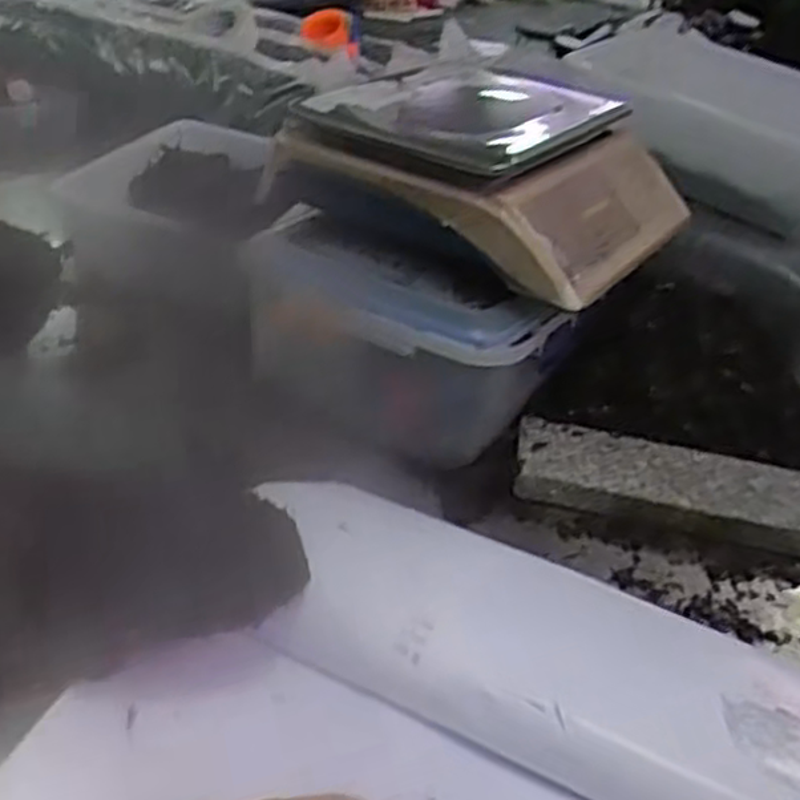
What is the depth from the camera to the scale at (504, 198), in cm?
93.6
